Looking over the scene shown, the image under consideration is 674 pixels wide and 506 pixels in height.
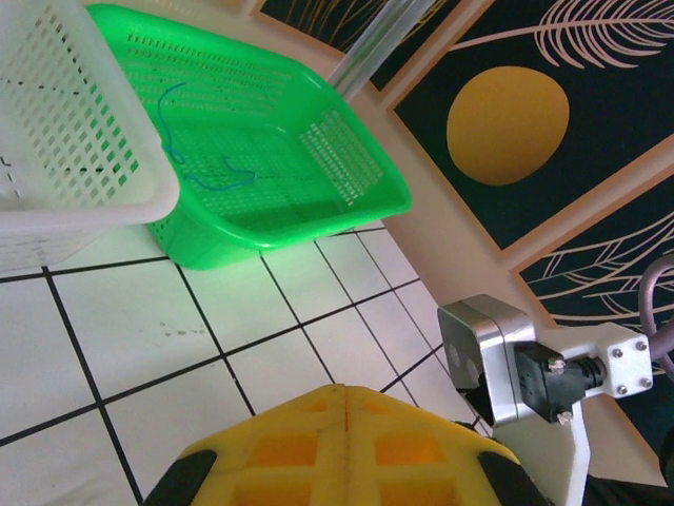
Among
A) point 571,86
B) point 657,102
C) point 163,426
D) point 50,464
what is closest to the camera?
point 50,464

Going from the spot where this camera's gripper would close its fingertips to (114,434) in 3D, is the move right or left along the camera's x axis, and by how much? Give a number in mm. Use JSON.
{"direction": "left", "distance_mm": 140}

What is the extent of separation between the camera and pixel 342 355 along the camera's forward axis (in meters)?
0.440

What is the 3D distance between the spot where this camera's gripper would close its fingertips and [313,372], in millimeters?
317

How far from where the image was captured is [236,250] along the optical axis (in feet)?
1.107

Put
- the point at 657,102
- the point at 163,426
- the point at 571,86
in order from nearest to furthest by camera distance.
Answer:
the point at 163,426 < the point at 657,102 < the point at 571,86

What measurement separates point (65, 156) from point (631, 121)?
642mm

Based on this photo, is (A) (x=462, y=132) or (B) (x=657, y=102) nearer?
(B) (x=657, y=102)

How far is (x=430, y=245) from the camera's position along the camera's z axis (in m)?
0.721

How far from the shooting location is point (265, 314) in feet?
1.322

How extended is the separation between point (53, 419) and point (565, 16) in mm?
723

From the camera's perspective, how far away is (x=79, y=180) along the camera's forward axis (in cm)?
30.0

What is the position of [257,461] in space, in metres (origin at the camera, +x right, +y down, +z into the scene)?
(-0.012, 0.033, 0.066)

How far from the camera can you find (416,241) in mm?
734

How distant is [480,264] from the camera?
2.214ft

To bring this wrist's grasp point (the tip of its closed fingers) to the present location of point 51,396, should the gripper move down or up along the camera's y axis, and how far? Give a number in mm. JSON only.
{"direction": "down", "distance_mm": 52}

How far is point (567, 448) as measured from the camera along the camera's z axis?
0.147 m

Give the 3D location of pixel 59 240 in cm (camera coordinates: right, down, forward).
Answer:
(-16.6, -0.9, 24.8)

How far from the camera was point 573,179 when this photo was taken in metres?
0.588

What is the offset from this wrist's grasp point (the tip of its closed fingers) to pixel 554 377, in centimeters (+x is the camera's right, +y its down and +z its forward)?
(7.1, 0.6, 4.2)

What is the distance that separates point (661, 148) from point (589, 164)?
0.080 m

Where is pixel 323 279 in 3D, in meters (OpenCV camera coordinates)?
(-0.013, 0.029, 0.496)

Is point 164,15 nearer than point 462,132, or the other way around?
point 164,15

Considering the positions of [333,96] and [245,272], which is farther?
[333,96]

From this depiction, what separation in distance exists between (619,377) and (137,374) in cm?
28.3

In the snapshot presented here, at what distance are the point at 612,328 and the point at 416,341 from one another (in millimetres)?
416

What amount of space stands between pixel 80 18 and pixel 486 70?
21.58 inches
